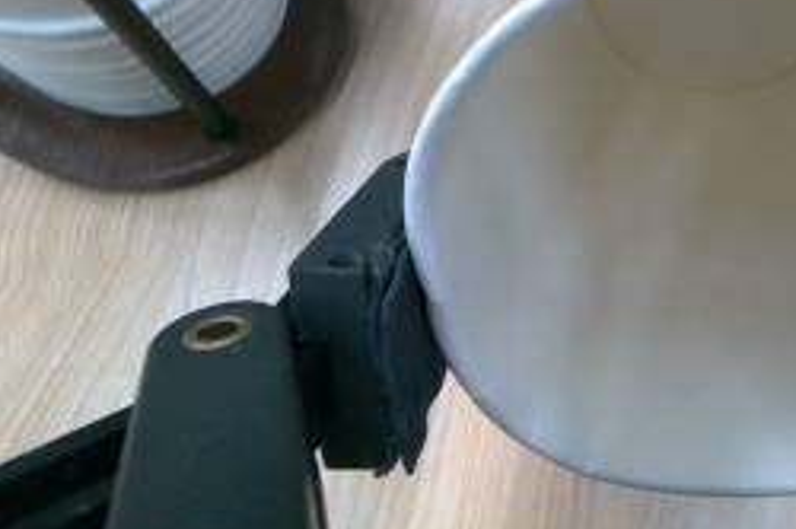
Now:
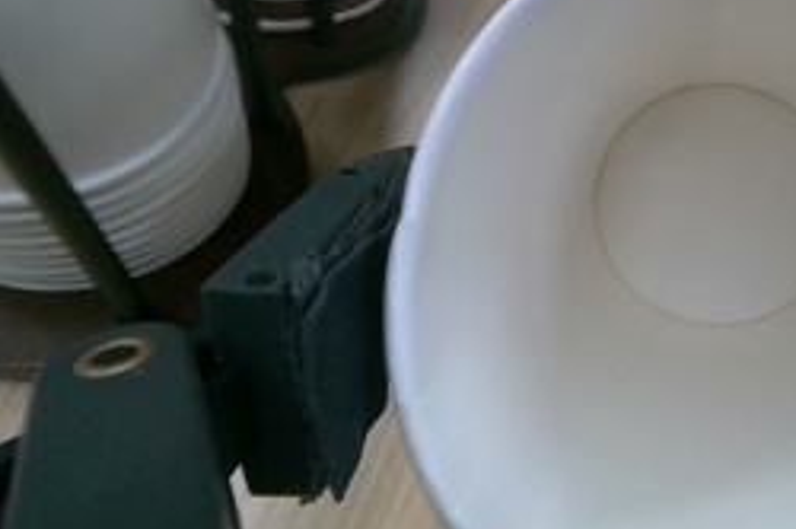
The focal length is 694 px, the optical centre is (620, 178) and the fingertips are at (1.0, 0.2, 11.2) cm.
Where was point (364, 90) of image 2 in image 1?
out of view
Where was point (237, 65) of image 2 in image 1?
out of view
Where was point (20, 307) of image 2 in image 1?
[123, 129]
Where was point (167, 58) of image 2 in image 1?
out of view
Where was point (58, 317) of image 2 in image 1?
[158, 135]
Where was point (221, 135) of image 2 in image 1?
out of view
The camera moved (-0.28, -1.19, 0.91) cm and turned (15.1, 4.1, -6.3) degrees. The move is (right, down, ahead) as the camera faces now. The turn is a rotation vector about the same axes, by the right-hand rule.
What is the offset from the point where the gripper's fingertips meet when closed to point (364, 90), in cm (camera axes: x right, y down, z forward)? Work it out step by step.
Same point in image 1: out of view, so can't triangulate
Estimated depth: about 23.9 cm
Right of the camera = (x - centre x) * depth / focal length = (364 - 620) * 23.9 / 694 = -8.8 cm
Down from the camera = (y - centre y) * depth / focal length = (90 - 178) * 23.9 / 694 = -3.0 cm
From the fingertips = (right, down, depth) - fingertips = (-8.8, -3.0, 23.9) - (1.0, 0.2, 11.2) = (-9.8, -3.2, 12.7) cm
Between the fingers? no
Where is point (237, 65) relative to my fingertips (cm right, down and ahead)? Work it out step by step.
Same point in image 1: out of view, so can't triangulate
Estimated depth: about 18.3 cm
Right of the camera = (x - centre x) * depth / focal length = (237 - 620) * 18.3 / 694 = -10.1 cm
Down from the camera = (y - centre y) * depth / focal length = (65 - 178) * 18.3 / 694 = -3.0 cm
From the fingertips = (right, down, depth) - fingertips = (-10.1, -3.0, 18.3) - (1.0, 0.2, 11.2) = (-11.1, -3.2, 7.1) cm
Between the fingers? no
